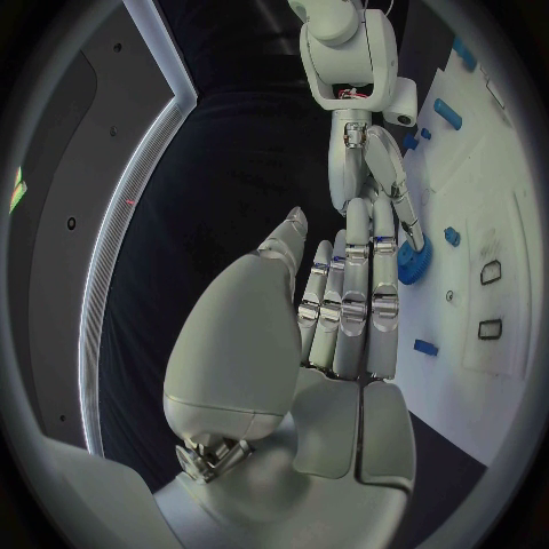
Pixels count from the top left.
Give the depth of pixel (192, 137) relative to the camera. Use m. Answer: Around 0.881 m.
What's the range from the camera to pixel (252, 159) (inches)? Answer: 27.8 in, roughly.
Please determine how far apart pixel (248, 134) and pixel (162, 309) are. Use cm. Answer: Best guess: 88.1 cm.
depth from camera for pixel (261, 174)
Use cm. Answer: Estimated at 67.5 cm.
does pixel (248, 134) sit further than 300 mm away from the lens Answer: yes
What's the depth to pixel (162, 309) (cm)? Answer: It's about 63.5 cm away.
